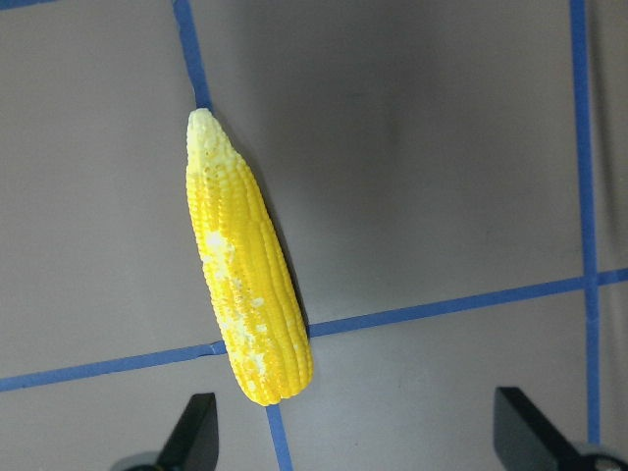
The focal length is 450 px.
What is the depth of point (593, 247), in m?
0.319
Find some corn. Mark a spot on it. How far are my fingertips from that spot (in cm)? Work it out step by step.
Where the fingertips would meet: at (351, 400), depth ≈ 16.0 cm
Corn: at (253, 299), depth ≈ 26.8 cm
Ahead = object depth − fingertip depth = 26.8 − 16.0 = 10.8 cm
Right of the fingertips ≈ -4.9 cm
Down from the fingertips ≈ -2.1 cm
Straight-line distance = √(ahead² + right² + down²) = √(10.8² + (-4.9)² + (-2.1)²) = 12.0 cm
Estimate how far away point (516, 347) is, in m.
0.335
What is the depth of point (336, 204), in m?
0.303
